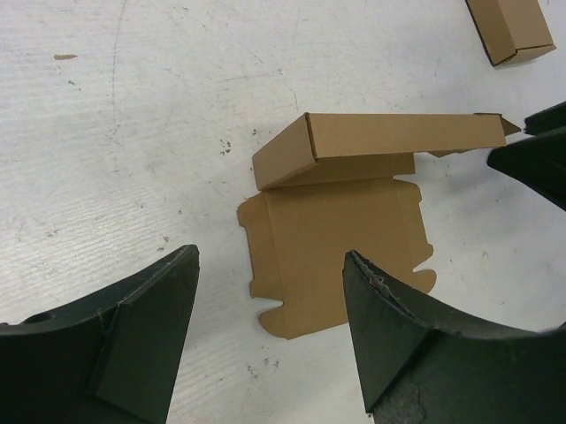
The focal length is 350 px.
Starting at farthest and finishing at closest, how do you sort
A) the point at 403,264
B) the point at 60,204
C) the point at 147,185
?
the point at 403,264 > the point at 147,185 > the point at 60,204

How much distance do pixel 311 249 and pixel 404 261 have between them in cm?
8.8

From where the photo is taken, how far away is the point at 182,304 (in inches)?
4.98

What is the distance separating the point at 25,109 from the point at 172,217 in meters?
0.103

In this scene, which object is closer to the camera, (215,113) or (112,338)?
(112,338)

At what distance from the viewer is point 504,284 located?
334 mm

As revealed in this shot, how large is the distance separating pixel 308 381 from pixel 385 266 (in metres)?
0.107

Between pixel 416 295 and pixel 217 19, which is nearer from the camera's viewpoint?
pixel 416 295

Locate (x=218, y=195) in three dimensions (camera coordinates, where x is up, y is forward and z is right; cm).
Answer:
(1.4, 23.6, -4.2)

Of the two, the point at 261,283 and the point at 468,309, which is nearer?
the point at 261,283

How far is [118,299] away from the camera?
8.8 cm

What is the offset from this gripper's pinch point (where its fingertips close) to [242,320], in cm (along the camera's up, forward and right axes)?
(-5.1, 7.9, -2.0)

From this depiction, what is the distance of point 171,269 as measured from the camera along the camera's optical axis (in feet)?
0.375

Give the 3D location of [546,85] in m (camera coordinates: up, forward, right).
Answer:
(0.162, 0.425, 0.329)

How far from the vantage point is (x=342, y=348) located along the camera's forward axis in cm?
25.4

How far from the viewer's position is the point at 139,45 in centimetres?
23.1

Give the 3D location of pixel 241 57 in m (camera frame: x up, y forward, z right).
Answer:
(0.119, 0.261, -0.030)

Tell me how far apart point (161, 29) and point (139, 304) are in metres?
0.219

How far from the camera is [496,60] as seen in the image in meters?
0.379

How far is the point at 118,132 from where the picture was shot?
0.217 meters

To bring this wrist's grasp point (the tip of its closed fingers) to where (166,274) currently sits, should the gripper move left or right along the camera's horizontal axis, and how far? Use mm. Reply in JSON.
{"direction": "left", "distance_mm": 31}

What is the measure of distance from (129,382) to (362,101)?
28.0 cm

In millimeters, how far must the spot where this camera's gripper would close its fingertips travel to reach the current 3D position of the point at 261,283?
92

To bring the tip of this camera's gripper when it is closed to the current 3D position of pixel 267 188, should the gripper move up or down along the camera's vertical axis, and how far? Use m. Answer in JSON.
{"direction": "up", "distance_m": 0.036}

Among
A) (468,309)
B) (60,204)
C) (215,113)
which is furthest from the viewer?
(468,309)

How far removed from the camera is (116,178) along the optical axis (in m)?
0.212

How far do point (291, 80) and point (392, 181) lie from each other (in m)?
0.119
